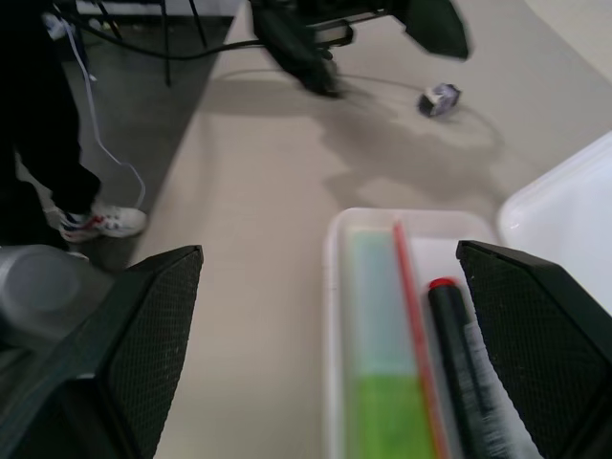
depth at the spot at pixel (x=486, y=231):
23 cm
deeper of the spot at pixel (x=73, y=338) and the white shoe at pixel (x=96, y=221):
the white shoe at pixel (x=96, y=221)
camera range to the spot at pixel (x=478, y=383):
16 cm
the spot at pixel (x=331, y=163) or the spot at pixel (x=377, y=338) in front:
the spot at pixel (x=377, y=338)
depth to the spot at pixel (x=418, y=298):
20 cm
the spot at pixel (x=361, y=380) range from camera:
17 cm
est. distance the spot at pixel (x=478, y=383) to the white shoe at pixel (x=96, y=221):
106 cm
